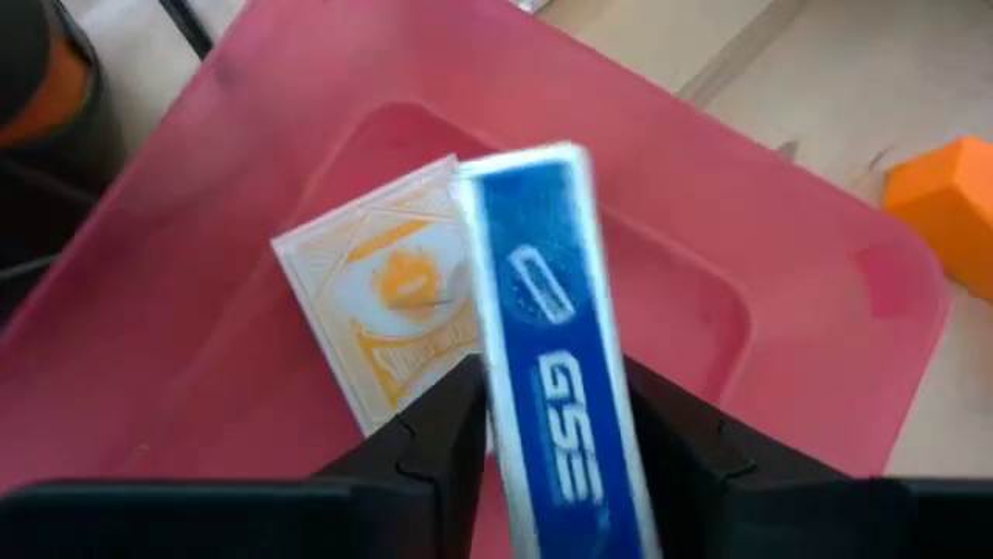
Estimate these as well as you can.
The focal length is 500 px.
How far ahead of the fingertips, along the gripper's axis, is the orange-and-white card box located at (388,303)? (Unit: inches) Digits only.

1.9

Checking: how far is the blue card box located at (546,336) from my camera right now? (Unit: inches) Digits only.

2.8

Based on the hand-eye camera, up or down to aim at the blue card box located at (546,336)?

up

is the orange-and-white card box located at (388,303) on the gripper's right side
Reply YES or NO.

NO.

